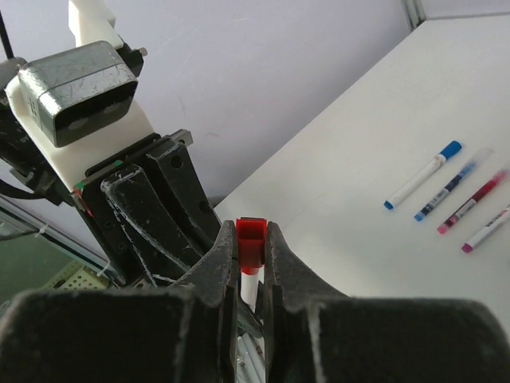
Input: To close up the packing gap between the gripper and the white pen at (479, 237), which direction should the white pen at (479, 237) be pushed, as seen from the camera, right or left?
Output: left
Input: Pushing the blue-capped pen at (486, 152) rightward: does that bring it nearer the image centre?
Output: no
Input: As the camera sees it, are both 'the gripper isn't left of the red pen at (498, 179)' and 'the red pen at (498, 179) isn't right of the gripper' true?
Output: no
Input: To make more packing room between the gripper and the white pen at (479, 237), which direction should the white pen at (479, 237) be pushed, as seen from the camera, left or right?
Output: right
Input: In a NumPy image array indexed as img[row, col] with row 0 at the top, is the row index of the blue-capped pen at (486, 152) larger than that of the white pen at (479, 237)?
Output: no
